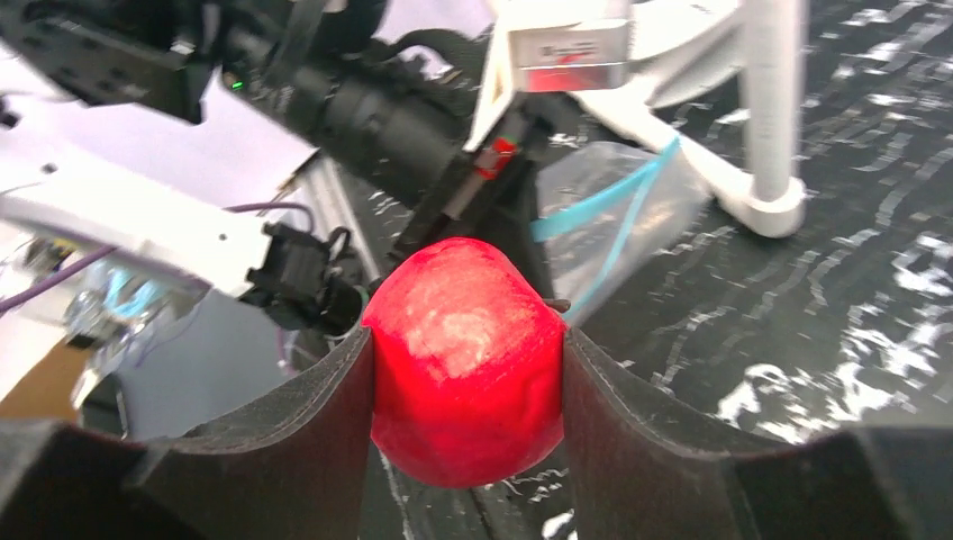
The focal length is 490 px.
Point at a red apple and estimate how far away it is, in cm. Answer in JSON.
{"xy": [464, 325], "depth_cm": 12.9}
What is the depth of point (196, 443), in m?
0.060
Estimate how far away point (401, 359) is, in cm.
13.0
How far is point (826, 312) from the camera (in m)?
0.327
